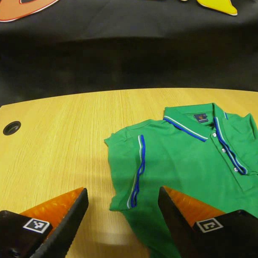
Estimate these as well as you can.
### Depth estimate for the point at x=56, y=200, please.
About 9.5 cm from the camera.

### Give me the direct distance from the point at x=39, y=207 to the point at x=81, y=193.
~4.8 cm

### Please compute the straight-line distance between the point at x=56, y=200 and the point at x=77, y=219.
2.7 cm

### The point at x=67, y=194 is how far from the camera?
11.0 cm.

### Please estimate how far the point at x=69, y=195 lies from the point at x=150, y=125.
My estimate is 17.8 cm.

### Find the depth of the point at x=77, y=219.
Around 8.7 cm.

### Would you say the point at x=69, y=195 lies more than 7.2 cm from where the camera is?
Yes

### What's the camera's distance to the point at x=39, y=207?
Close to 7.6 cm.

